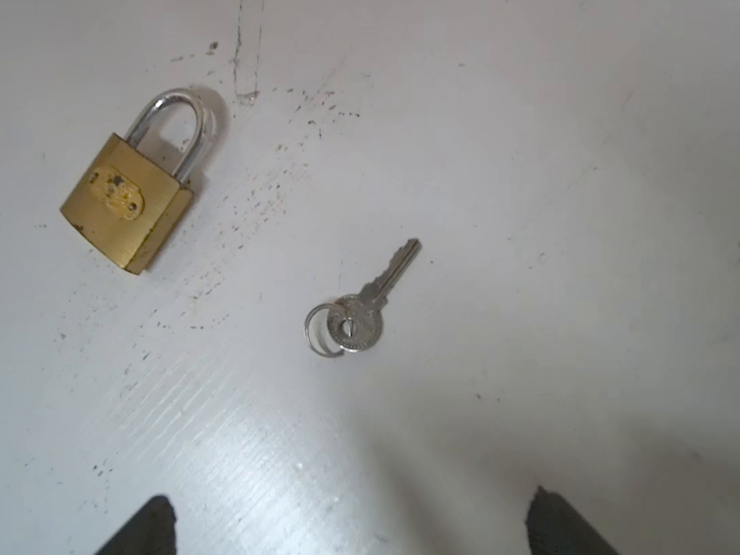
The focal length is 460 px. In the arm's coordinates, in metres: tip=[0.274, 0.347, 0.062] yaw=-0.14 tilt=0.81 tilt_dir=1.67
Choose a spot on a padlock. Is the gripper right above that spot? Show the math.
Padlock: at (127, 201)
Spot straight below the gripper: (389, 486)
Error right in the image ≈ -0.101 m
Error up in the image ≈ 0.097 m
Image right, in the arm's axes = (cos(yaw), sin(yaw)) = (cos(-0.14), sin(-0.14)) = (0.990, -0.140)
Image up, in the arm's axes = (-sin(yaw), cos(yaw)) = (0.140, 0.990)
Move = error right · image right + error up · image up = -0.101 · (0.990, -0.140) + 0.097 · (0.140, 0.990) = (-0.086, 0.110) m
Goal = tip + move = (0.274, 0.347) + (-0.086, 0.110) = (0.188, 0.457) m
Length of the move = √((-0.086)² + 0.110²) = 0.140 m
Lined up (within 0.02 m)? 0.140 ≥ 0.02, so no
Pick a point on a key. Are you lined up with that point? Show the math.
Key: at (353, 326)
Spot straight below the gripper: (389, 486)
Error right in the image ≈ -0.011 m
Error up in the image ≈ 0.048 m
Image right, in the arm's axes = (cos(yaw), sin(yaw)) = (cos(-0.14), sin(-0.14)) = (0.990, -0.140)
Image up, in the arm's axes = (-sin(yaw), cos(yaw)) = (0.140, 0.990)
Move = error right · image right + error up · image up = -0.011 · (0.990, -0.140) + 0.048 · (0.140, 0.990) = (-0.004, 0.049) m
Goal = tip + move = (0.274, 0.347) + (-0.004, 0.049) = (0.270, 0.396) m
Length of the move = √((-0.004)² + 0.049²) = 0.049 m
Lined up (within 0.02 m)? 0.049 ≥ 0.02, so no
